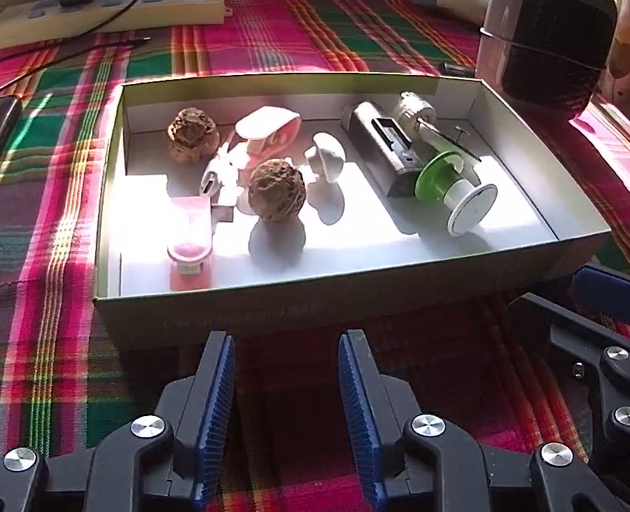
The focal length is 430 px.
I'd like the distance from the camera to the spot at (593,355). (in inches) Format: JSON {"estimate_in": 4.2}
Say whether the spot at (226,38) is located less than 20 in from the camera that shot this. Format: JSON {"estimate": true}
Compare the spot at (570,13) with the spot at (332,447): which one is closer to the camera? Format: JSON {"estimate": "spot at (332,447)"}
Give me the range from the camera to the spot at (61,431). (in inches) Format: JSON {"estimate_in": 5.1}
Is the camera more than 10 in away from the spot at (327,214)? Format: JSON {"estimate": false}
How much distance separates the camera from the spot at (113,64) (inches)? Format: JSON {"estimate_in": 11.7}
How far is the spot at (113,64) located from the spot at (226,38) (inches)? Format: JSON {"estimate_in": 4.1}
